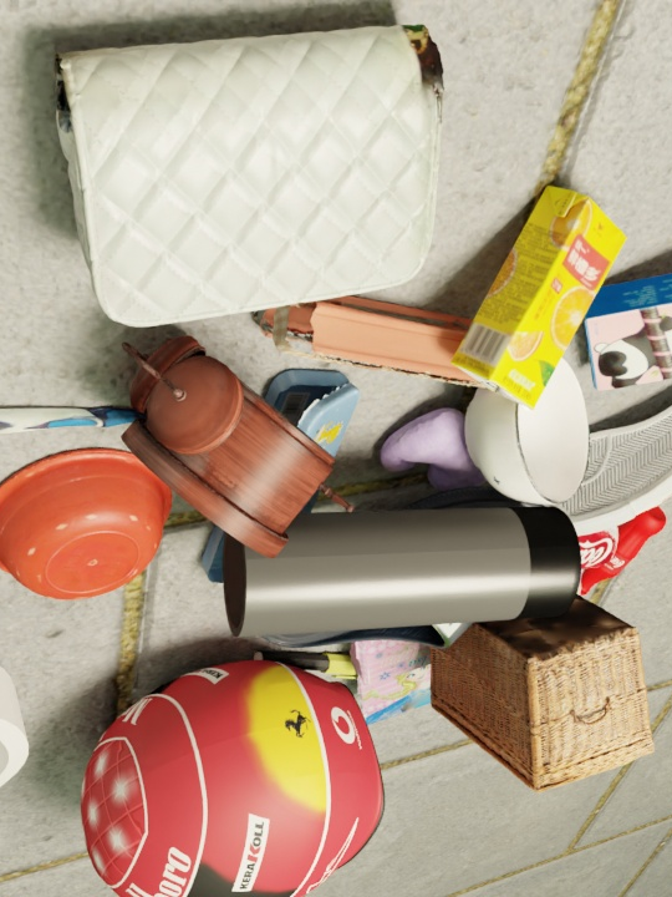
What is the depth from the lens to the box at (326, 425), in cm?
82.4
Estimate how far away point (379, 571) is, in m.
0.765
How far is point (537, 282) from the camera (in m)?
0.733
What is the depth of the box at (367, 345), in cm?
76.3
